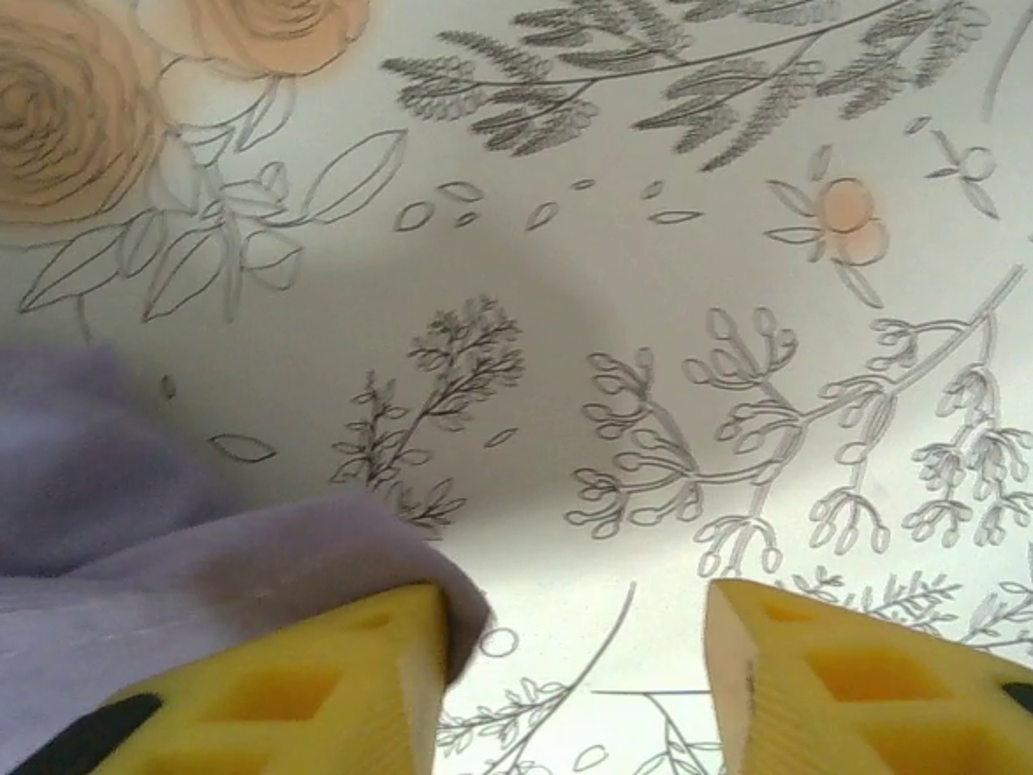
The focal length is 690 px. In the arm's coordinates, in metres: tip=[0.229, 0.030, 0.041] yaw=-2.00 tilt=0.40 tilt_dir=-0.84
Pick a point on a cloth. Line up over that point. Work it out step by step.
Cloth: at (134, 571)
Spot straight below the gripper: (545, 537)
Offset right in the picture ≈ -0.060 m
Offset up in the picture ≈ 0.007 m (measured parallel to the ground, though from here the point appears below the landing spot)
Picture right, in the arm's axes = (cos(yaw), sin(yaw)) = (cos(-2.00), sin(-2.00)) = (-0.416, -0.909)
Picture up, in the arm's axes = (-sin(yaw), cos(yaw)) = (0.909, -0.416)
Move = offset right · picture right + offset up · picture up = -0.060 · (-0.416, -0.909) + 0.007 · (0.909, -0.416) = (0.031, 0.052) m
Target = tip + move = (0.229, 0.030) + (0.031, 0.052) = (0.260, 0.082) m
Distance to move = √(0.031² + 0.052²) = 0.061 m
Lined up before the move (within 0.02 m)? 0.061 ≥ 0.02, so no
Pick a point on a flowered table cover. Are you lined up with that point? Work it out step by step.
Flowered table cover: at (674, 259)
Spot straight below the gripper: (545, 537)
Offset right in the picture ≈ 0.025 m
Offset up in the picture ≈ 0.050 m
Picture right, in the arm's axes = (cos(yaw), sin(yaw)) = (cos(-2.00), sin(-2.00)) = (-0.416, -0.909)
Picture up, in the arm's axes = (-sin(yaw), cos(yaw)) = (0.909, -0.416)
Move = offset right · picture right + offset up · picture up = 0.025 · (-0.416, -0.909) + 0.050 · (0.909, -0.416) = (0.035, -0.044) m
Target = tip + move = (0.229, 0.030) + (0.035, -0.044) = (0.264, -0.014) m
Distance to move = √(0.035² + (-0.044)²) = 0.056 m
Lined up (within 0.02 m)? 0.056 ≥ 0.02, so no
